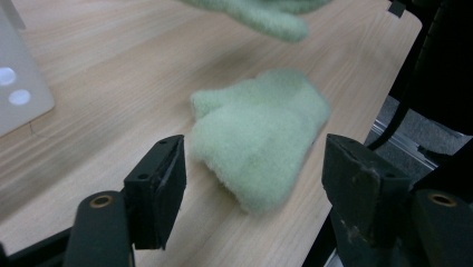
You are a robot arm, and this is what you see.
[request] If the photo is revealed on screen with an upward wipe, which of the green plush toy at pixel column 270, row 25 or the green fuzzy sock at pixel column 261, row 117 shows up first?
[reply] The green fuzzy sock
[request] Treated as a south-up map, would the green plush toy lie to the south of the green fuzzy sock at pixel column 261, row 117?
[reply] Yes
